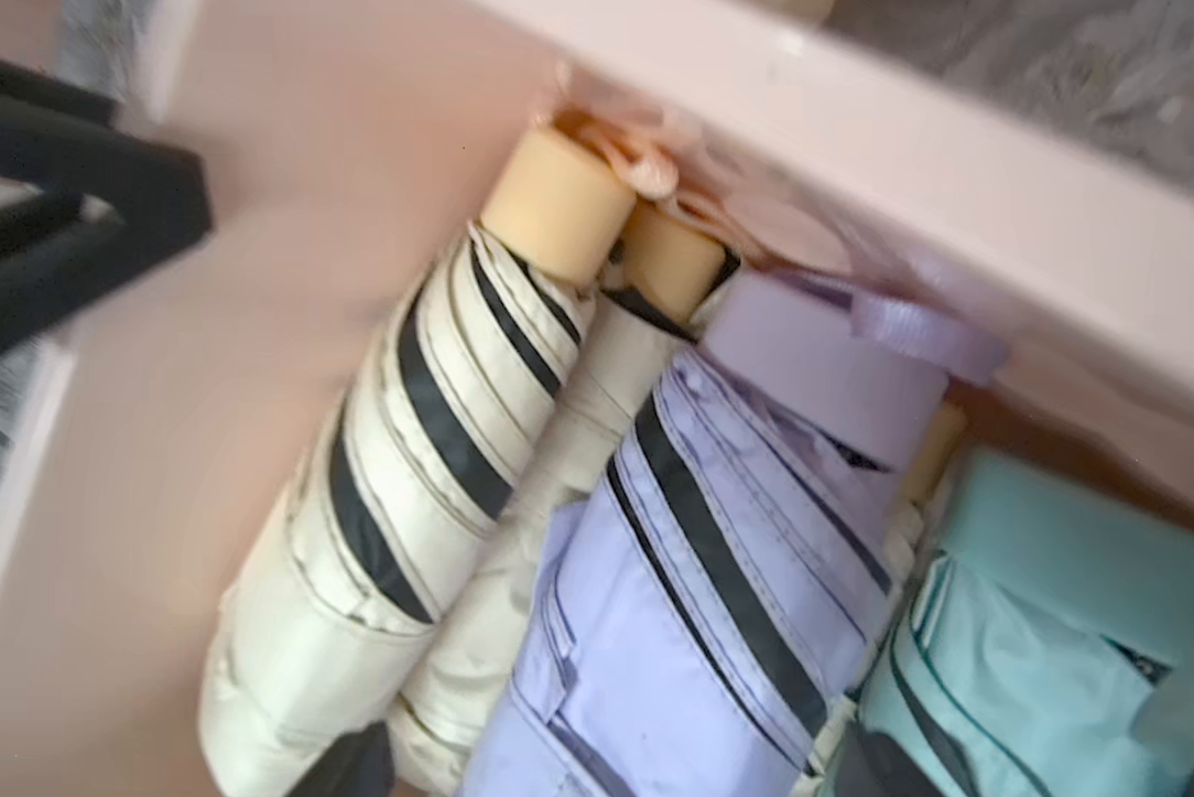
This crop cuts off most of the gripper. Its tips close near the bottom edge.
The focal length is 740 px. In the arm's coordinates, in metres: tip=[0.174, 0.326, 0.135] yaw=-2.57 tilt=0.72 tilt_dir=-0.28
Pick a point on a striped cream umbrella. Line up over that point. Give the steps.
Striped cream umbrella: at (405, 475)
Where the gripper would land: (740, 667)
Offset right in the image ≈ -0.064 m
Offset up in the image ≈ 0.029 m
Image right, in the arm's axes = (cos(yaw), sin(yaw)) = (cos(-2.57), sin(-2.57)) = (-0.841, -0.541)
Image up, in the arm's axes = (-sin(yaw), cos(yaw)) = (0.541, -0.841)
Move = offset right * image right + offset up * image up = -0.064 * (-0.841, -0.541) + 0.029 * (0.541, -0.841) = (0.070, 0.010) m
New position = tip + move = (0.174, 0.326) + (0.070, 0.010) = (0.244, 0.336) m
Distance to move = sqrt(0.070^2 + 0.010^2) = 0.071 m
Already lined up (within 0.02 m)? 0.071 >= 0.02, so no
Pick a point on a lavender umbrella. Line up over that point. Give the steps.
Lavender umbrella: at (692, 521)
Where the gripper would land: (740, 667)
Offset right in the image ≈ -0.010 m
Offset up in the image ≈ 0.024 m
Image right, in the arm's axes = (cos(yaw), sin(yaw)) = (cos(-2.57), sin(-2.57)) = (-0.841, -0.541)
Image up, in the arm's axes = (-sin(yaw), cos(yaw)) = (0.541, -0.841)
Move = offset right * image right + offset up * image up = -0.010 * (-0.841, -0.541) + 0.024 * (0.541, -0.841) = (0.021, -0.015) m
New position = tip + move = (0.174, 0.326) + (0.021, -0.015) = (0.195, 0.311) m
Distance to move = sqrt(0.021^2 + (-0.015)^2) = 0.026 m
Already lined up (within 0.02 m)? 0.026 >= 0.02, so no
